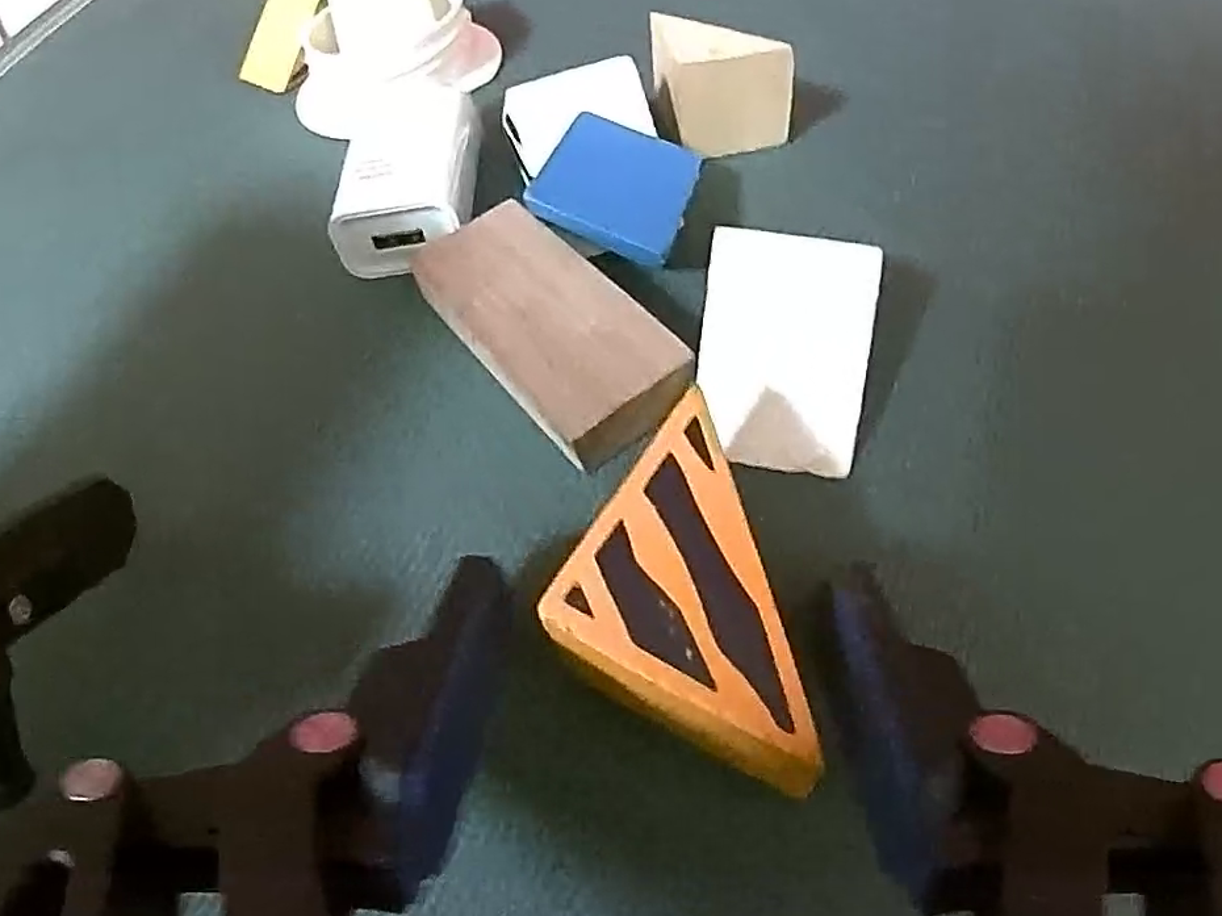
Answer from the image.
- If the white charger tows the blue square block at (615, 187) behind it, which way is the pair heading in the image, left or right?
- Left
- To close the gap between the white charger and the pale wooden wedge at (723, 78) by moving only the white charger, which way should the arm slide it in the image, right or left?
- Right
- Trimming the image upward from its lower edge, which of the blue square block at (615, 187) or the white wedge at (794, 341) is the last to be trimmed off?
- The blue square block
